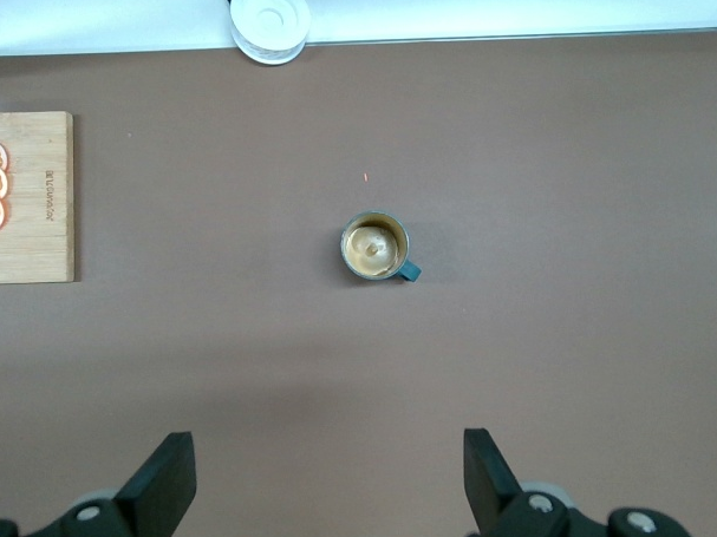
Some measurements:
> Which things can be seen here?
A mug, a wooden board, a white round container, gripper jaws
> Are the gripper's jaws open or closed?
The gripper is open, with its two jaws wide apart.
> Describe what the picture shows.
A brownish surface is seen from above with a blue-handled mug near the middle, part of a wooden board at the left, a white round object at the top and two black gripper jaws at the bottom.
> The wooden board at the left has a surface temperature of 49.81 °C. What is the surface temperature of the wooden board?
The wooden board's surface temperature is 49.81 °C.
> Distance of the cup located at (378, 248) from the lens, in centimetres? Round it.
About 64 centimeters.
